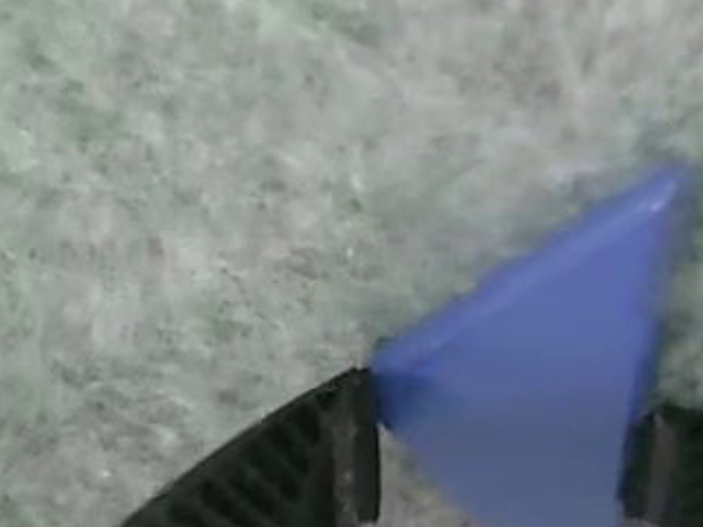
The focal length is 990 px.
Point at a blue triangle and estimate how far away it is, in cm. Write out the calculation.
Position in the image: (512, 391)
Opposite edges: (375, 352), (645, 406)
Apparent size = √((645 - 375)² + (406 - 352)²) = 275 px
Actual size ≈ 3.2 cm
Distance = focal length × actual size / apparent size = 990 × 3.2 / 275 = 11.5 cm
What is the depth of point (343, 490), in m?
0.111
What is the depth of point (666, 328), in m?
0.114
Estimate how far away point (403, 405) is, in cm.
11.8
